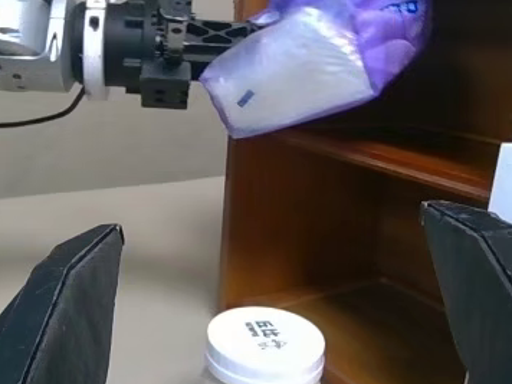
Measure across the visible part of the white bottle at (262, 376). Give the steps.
Physical size ≈ 4.9 cm
Edge pixels: (206, 371), (318, 381)
Size in pixels = √((318 − 206)² + (381 − 371)²) = 112 px
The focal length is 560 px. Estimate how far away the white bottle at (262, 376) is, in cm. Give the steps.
Distance = focal length × physical size ÷ size in pixels = 560 × 4.9 ÷ 112 = 24.5 cm
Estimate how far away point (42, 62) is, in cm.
31.0
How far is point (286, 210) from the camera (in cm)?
44.0
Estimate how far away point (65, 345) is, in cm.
7.7
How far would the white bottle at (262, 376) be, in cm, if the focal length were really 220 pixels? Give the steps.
Distance = focal length × physical size ÷ size in pixels = 220 × 4.9 ÷ 112 = 9.6 cm
